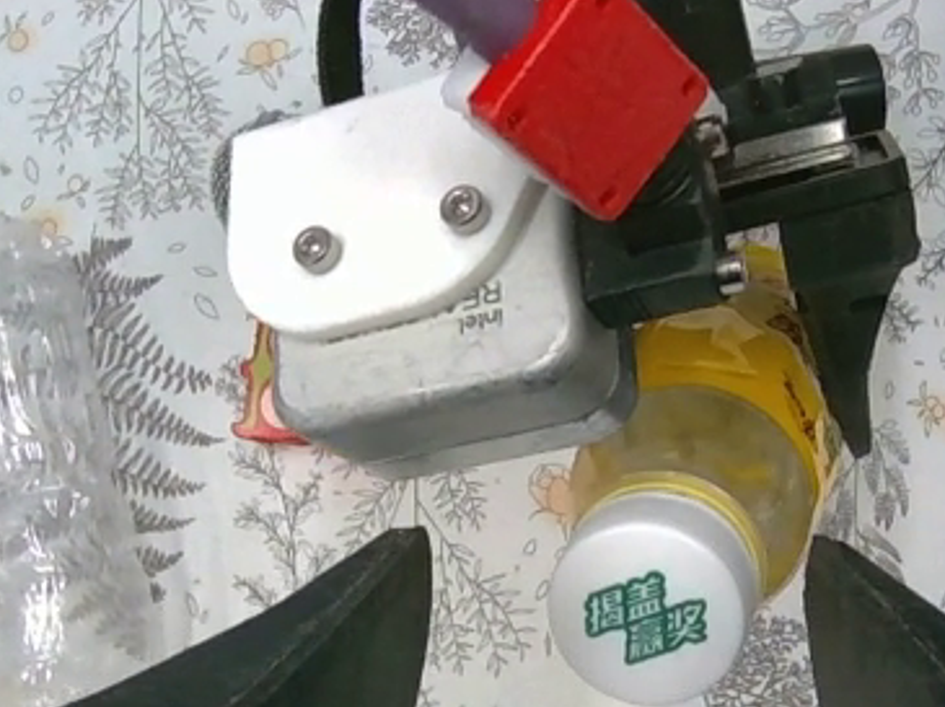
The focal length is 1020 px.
[request] Horizontally in the photo, is the path from the white cap at x=656, y=589 to the bottle at x=34, y=581 to the right or to the left?
[reply] left
[request] The white cap at x=656, y=589 stays put; to reach it, must the bottle at x=34, y=581 move farther from the camera or closer to it?
[reply] closer
[request] Is the white cap at x=656, y=589 too wide to fit between gripper fingers that open to 3 inches?
[reply] no
